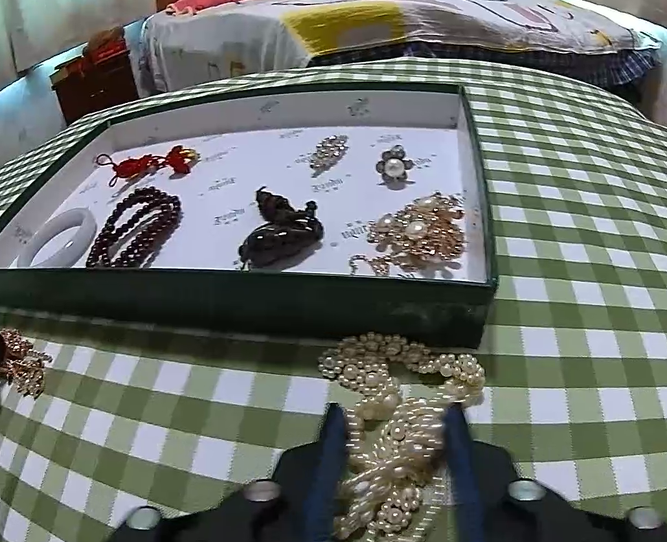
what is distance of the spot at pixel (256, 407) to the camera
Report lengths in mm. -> About 134 mm
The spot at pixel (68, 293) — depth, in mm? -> About 166 mm
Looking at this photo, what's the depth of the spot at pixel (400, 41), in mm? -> About 618 mm
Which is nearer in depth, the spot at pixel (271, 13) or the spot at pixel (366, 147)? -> The spot at pixel (366, 147)
